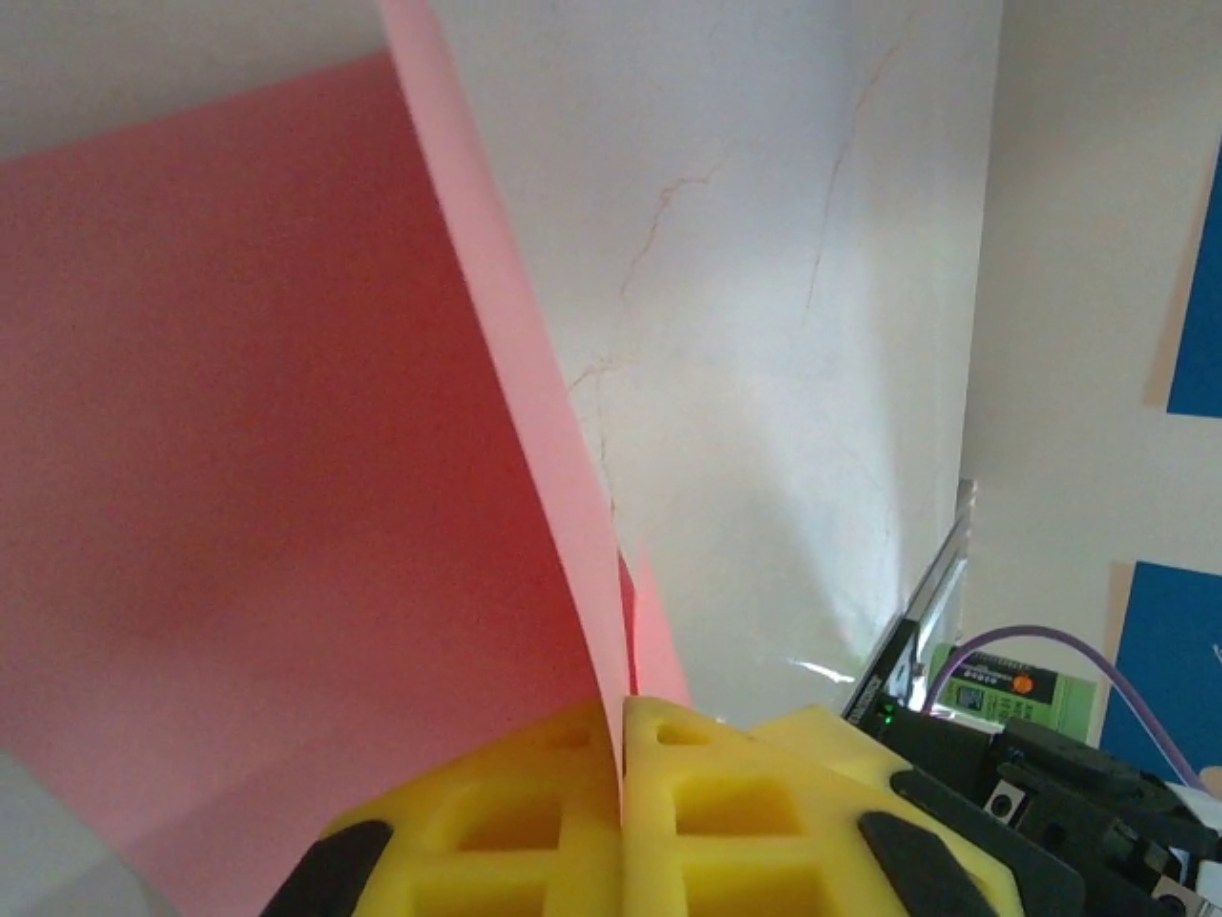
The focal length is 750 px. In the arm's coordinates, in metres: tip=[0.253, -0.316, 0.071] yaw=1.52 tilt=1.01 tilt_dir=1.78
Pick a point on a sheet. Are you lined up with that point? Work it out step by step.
Sheet: at (249, 440)
Spot straight below the gripper: (350, 635)
Gap right in the picture ≈ -0.013 m
Gap up in the picture ≈ 0.034 m
Picture right, in the arm's axes = (cos(yaw), sin(yaw)) = (cos(1.52), sin(1.52)) = (0.051, 0.999)
Picture up, in the arm's axes = (-sin(yaw), cos(yaw)) = (-0.999, 0.051)
Move = gap right · picture right + gap up · picture up = -0.013 · (0.051, 0.999) + 0.034 · (-0.999, 0.051) = (-0.035, -0.011) m
New position = tip + move = (0.253, -0.316) + (-0.035, -0.011) = (0.218, -0.327) m
Distance to move = √((-0.035)² + (-0.011)²) = 0.037 m
Lined up (within 0.02 m)? 0.037 ≥ 0.02, so no
